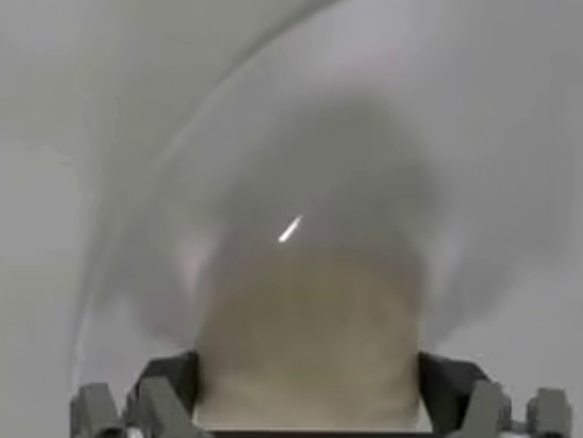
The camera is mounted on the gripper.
**Say whether the spot at (x=489, y=285) is located less than 40 cm from the camera that shot this. Reply YES or NO.**
YES

**Say whether the spot at (x=504, y=205) is located less than 50 cm from the camera that shot this. Reply YES or NO.**
YES

**Say whether the spot at (x=532, y=248) is located less than 12 cm from the camera that shot this. Reply YES or NO.**
NO

**Say whether the spot at (x=361, y=373) is located less than 50 cm from the camera that shot this. Reply YES or NO.**
YES

**Say whether the spot at (x=176, y=113) is located less than 58 cm from the camera that shot this. Reply YES or NO.**
YES

**Say whether the spot at (x=223, y=54) is located less than 20 cm from the camera that shot this. Reply YES or NO.**
NO

**Find the depth of the spot at (x=252, y=187). In centimetres, please.**
approx. 23.7 cm

